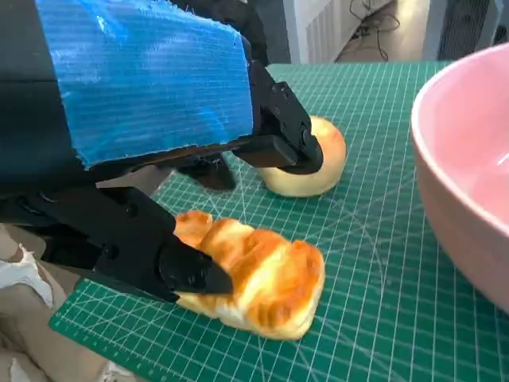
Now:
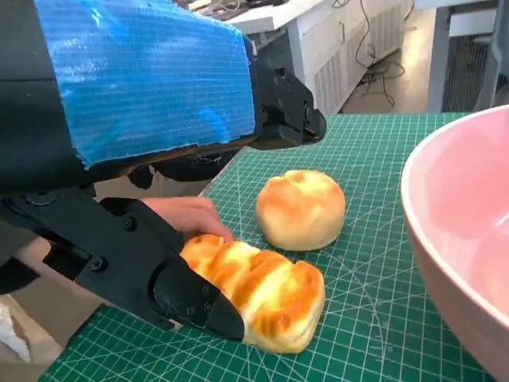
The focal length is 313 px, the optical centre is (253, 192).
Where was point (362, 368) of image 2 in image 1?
[363, 299]
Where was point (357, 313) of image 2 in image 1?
[357, 253]
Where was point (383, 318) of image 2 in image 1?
[383, 255]
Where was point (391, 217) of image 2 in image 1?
[390, 162]
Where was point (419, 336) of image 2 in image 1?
[417, 270]
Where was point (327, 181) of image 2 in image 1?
[328, 128]
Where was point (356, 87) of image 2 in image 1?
[349, 41]
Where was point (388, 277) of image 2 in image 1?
[388, 218]
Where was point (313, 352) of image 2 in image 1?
hidden
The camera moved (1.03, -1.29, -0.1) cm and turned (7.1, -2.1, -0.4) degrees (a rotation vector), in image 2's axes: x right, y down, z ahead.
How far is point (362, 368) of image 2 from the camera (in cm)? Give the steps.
In image 1: (363, 299)
Lens distortion: small
Without the rotation = (363, 299) rotated by (-7.1, 2.1, 0.4) degrees = (381, 347)
Shift in y = 347 − 368 = -21 px
Pixels from centre = 347 − 192 = 155 px
Depth = (focal length × move down − pixels from centre × move ahead) / shift = (313 × (-1.29) − 155 × (-0.1)) / (-21) = (-403.77 − (-15.5)) / (-21) = -388.27 / (-21) = 18.5 cm
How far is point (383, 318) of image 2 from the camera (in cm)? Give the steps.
In image 1: (383, 255)
Lens distortion: small
Without the rotation = (383, 255) rotated by (-7.1, 2.1, 0.4) degrees = (401, 299)
Shift in y = 299 − 318 = -19 px
Pixels from centre = 299 − 192 = 107 px
Depth = (focal length × move down − pixels from centre × move ahead) / shift = (313 × (-1.29) − 107 × (-0.1)) / (-19) = (-403.77 − (-10.7)) / (-19) = -393.07 / (-19) = 20.7 cm
